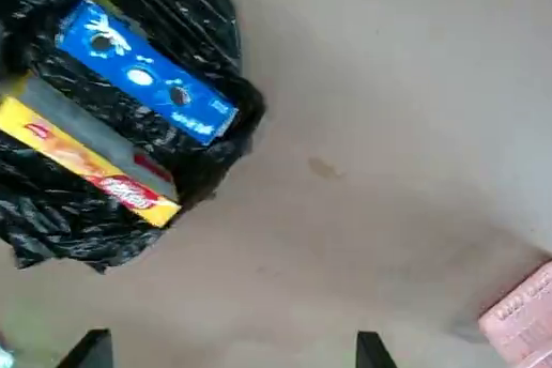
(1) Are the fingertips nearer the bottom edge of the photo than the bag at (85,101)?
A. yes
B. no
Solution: A
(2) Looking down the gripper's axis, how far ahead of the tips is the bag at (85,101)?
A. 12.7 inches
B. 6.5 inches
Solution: A
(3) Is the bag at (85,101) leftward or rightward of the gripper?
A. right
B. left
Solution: B
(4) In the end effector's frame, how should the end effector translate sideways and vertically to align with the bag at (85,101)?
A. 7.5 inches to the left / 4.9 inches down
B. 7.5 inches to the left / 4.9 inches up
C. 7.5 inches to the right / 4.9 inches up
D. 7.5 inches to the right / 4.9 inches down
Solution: B
